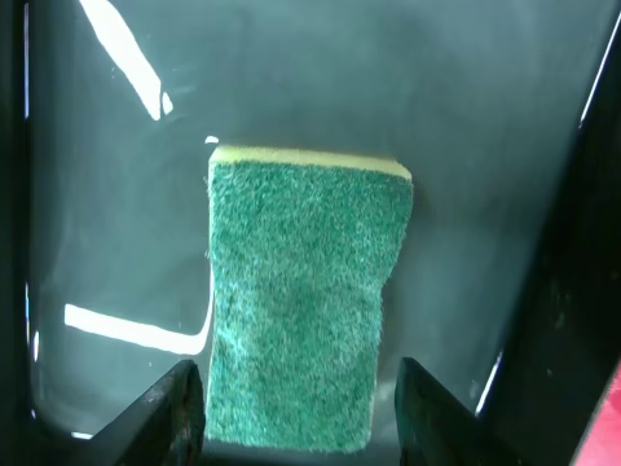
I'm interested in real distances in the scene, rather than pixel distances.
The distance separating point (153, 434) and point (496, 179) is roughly 0.121 m.
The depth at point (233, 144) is 0.132 m.
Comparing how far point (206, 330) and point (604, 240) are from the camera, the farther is point (206, 330).
